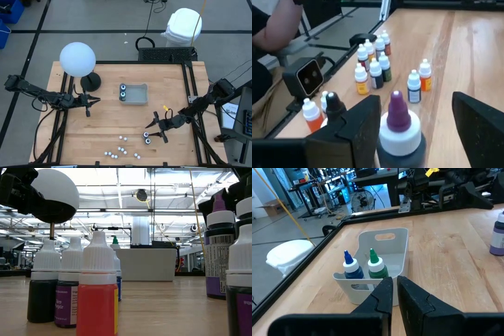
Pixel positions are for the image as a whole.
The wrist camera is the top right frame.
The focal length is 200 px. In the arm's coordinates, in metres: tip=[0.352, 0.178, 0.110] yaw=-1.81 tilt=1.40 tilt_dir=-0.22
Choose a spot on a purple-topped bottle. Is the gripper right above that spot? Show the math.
Purple-topped bottle: pixel (397, 129)
Going straight down, the gripper lands at: (418, 126)
Error right in the picture ≈ -0.013 m
Error up in the picture ≈ -0.004 m
Picture right, in the arm's axes = (cos(yaw), sin(yaw)) = (cos(-1.81), sin(-1.81)) = (-0.237, -0.972)
Picture up, in the arm's axes = (-sin(yaw), cos(yaw)) = (0.972, -0.237)
Move = error right × picture right + error up × picture up = -0.013 × (-0.237, -0.972) + (-0.004) × (0.972, -0.237) = (-0.001, 0.014) m
Goal = tip + move = (0.352, 0.178) + (-0.001, 0.014) = (0.351, 0.192) m
Distance to move = √((-0.001)² + 0.014²) = 0.014 m
Lined up (within 0.02 m)? 0.014 < 0.02, so yes
